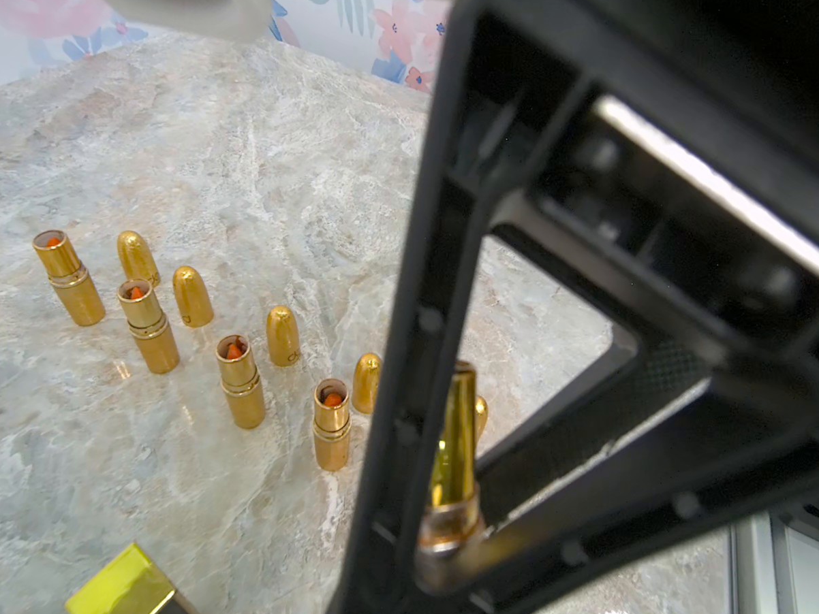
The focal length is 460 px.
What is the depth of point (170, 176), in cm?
40.6
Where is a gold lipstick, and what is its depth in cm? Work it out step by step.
Location: (69, 275)
Edges: (42, 232), (96, 322)
Span in the image = √((96 - 42)² + (322 - 232)²) = 105 px
Real span ≈ 6.0 cm
Distance from the camera = focal length · real span / span in the image = 460 · 6.0 / 105 = 26.3 cm
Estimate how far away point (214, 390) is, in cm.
27.9
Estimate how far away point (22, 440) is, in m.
0.24
